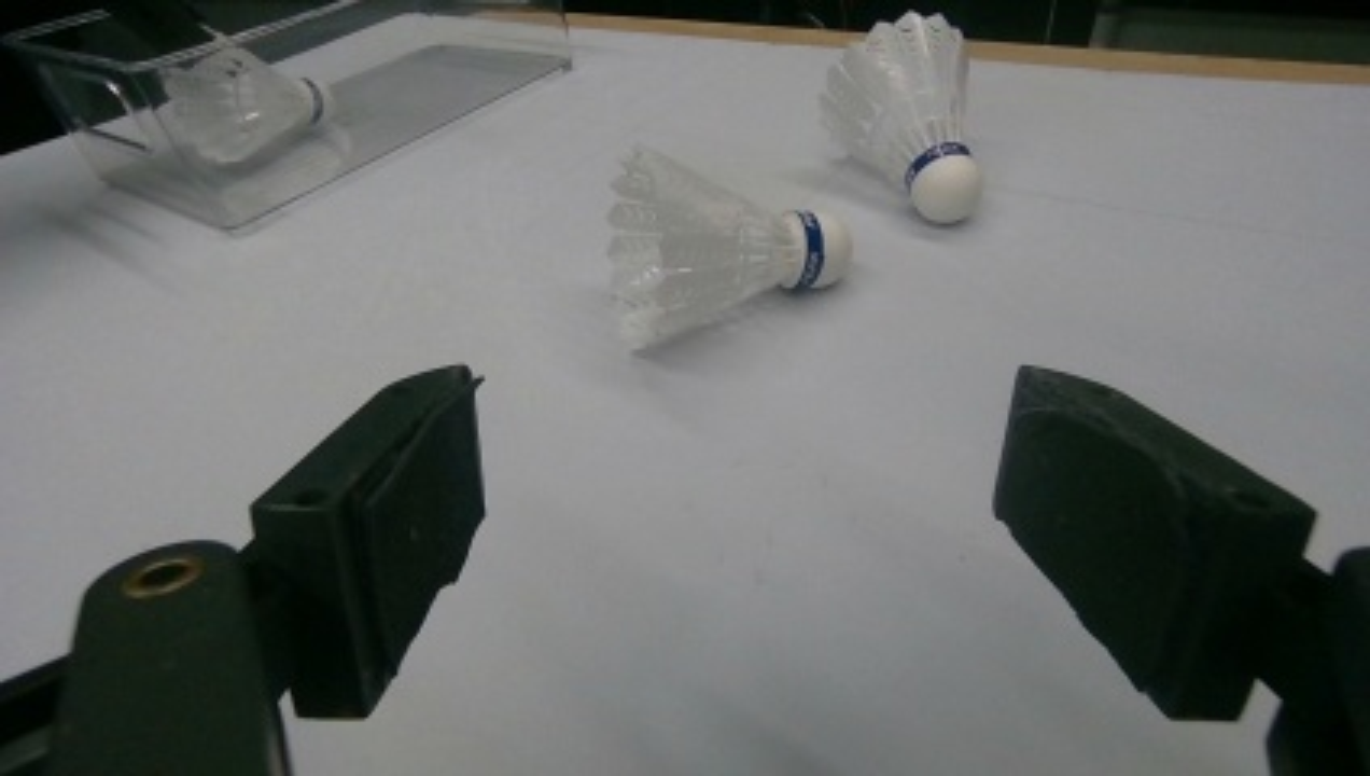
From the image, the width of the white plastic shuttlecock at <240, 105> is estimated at 5.9 cm.
